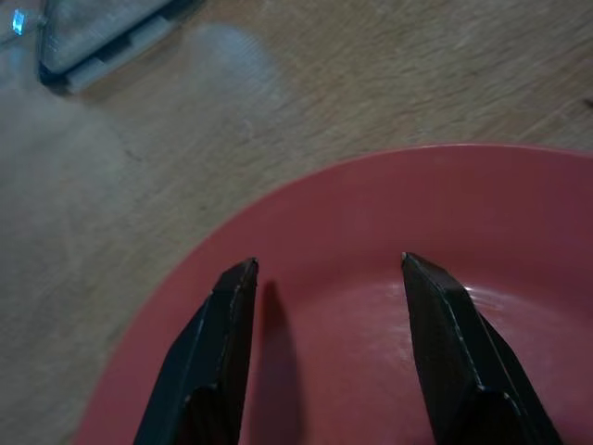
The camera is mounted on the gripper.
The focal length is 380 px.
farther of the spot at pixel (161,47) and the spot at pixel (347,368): the spot at pixel (161,47)
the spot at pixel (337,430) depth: 0.102 meters
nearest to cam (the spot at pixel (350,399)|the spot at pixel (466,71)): the spot at pixel (350,399)
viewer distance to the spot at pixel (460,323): 0.073 meters
